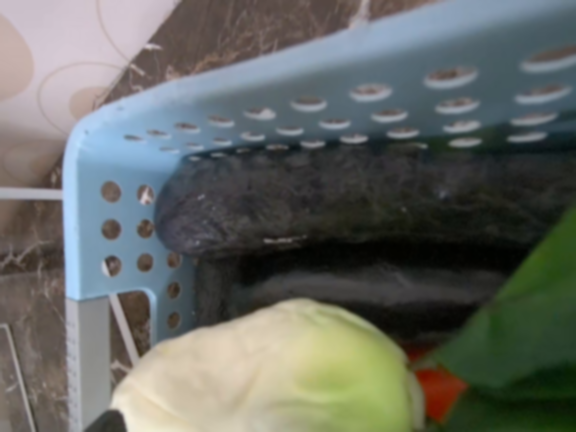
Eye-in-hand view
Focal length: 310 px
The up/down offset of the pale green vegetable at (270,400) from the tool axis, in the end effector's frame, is 2 centimetres up.
